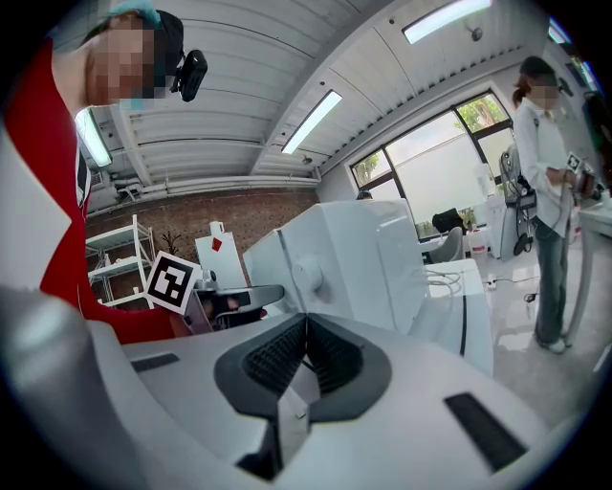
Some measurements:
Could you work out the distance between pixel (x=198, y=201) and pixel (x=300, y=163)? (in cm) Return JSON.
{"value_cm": 229.5}
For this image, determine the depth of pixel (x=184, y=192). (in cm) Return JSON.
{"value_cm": 192.4}
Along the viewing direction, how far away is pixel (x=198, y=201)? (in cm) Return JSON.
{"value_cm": 223.3}
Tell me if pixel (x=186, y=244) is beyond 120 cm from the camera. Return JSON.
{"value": true}
